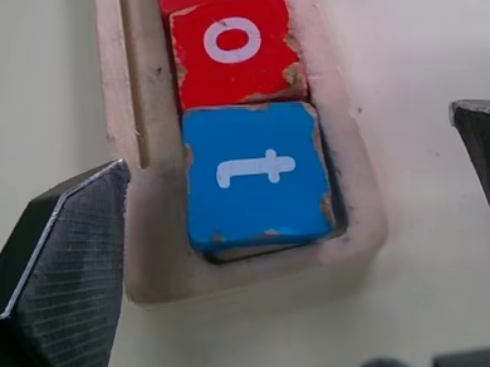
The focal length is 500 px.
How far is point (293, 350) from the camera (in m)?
0.11
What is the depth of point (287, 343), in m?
0.11
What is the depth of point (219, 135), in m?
0.11
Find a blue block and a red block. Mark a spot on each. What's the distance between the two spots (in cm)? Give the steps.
Blue block: at (259, 191), depth ≈ 10.1 cm
Red block: at (238, 55), depth ≈ 11.6 cm
Difference across the image ≈ 3.0 cm
Depth difference = 11.6 − 10.1 = 1.5 cm
Straight-line distance = √(difference across the image² + depth difference²) = √(3.0² + 1.5²) = 3.4 cm
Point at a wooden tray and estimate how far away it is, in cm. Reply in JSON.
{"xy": [165, 272], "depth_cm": 10.7}
